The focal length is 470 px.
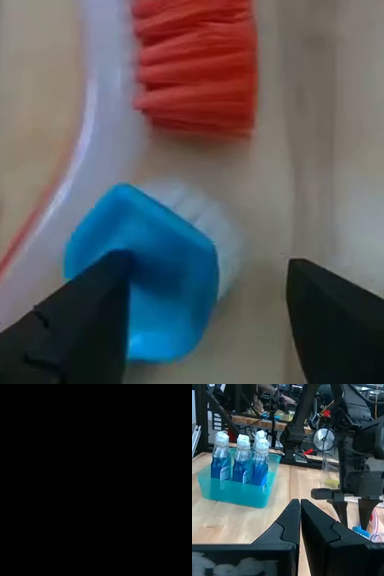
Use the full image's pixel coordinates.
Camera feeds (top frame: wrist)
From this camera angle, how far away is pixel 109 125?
137 millimetres

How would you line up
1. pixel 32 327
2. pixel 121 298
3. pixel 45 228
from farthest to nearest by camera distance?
pixel 45 228
pixel 121 298
pixel 32 327

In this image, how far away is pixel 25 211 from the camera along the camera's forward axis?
0.478 ft

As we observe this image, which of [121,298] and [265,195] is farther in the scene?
[265,195]

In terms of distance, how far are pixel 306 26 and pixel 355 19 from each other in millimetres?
15

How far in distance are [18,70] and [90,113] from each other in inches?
1.43

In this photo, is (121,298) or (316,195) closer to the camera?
(121,298)

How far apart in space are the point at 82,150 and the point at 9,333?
0.08 meters

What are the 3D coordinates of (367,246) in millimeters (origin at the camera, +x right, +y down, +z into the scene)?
(51, 16, 139)

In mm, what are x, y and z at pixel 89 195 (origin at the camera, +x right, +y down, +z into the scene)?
(-30, 1, 135)

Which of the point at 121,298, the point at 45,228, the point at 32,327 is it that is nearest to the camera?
the point at 32,327

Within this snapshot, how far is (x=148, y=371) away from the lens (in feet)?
0.46

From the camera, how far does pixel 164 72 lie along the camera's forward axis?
0.13 metres

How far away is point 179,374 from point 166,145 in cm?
6.9

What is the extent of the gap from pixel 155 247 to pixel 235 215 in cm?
4.3

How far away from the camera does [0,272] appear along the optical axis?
135 mm

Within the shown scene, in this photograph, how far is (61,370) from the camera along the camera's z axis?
60mm

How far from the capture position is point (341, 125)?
0.15 metres

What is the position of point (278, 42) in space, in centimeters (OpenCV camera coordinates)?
(2.7, -4.8, 15.2)

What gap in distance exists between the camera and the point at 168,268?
0.11m

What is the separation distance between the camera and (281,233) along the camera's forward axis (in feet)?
0.47

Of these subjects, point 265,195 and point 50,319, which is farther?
point 265,195

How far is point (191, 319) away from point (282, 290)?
0.04 metres
